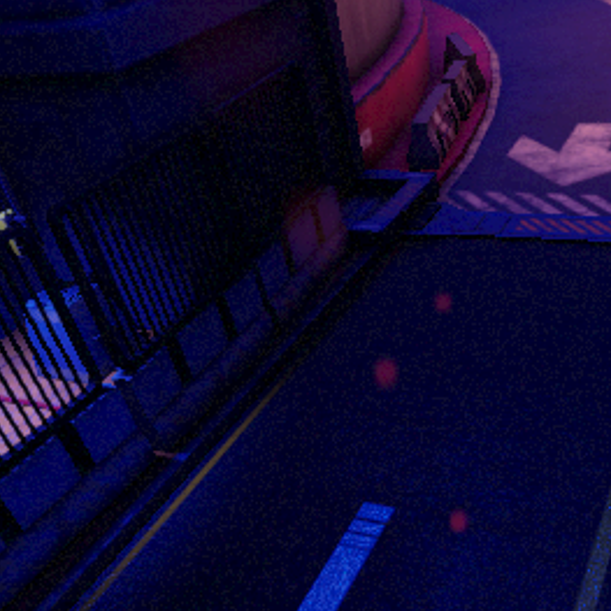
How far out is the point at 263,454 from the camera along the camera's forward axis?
8620 mm

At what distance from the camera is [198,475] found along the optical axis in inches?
337

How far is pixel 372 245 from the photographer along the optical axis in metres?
12.5

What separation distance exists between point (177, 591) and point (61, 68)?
582cm

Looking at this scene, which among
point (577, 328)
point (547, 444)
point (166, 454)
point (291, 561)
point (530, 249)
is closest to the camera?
point (291, 561)

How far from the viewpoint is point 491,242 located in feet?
39.8

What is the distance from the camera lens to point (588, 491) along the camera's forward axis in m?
6.89

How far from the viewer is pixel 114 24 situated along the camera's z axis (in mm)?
8946

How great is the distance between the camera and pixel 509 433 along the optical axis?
7949 mm

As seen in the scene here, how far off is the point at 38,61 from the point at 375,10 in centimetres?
1004

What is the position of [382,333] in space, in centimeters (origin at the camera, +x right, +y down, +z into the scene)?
(110, 43, 1041)

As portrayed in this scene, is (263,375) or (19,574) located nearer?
(19,574)

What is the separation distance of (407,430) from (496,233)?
5.02 meters

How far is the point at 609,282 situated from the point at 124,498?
7.05 meters

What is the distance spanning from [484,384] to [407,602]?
3.37 meters

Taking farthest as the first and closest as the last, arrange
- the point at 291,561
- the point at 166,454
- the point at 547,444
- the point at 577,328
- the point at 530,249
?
the point at 530,249 → the point at 577,328 → the point at 166,454 → the point at 547,444 → the point at 291,561

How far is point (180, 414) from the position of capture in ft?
29.2

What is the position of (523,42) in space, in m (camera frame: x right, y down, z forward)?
(6.53, -7.45, 22.93)

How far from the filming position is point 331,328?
10.8 metres

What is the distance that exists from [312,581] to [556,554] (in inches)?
91.0

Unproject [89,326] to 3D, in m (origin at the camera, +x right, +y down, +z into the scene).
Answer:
(-2.73, 0.38, 10.45)

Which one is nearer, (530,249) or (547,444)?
(547,444)
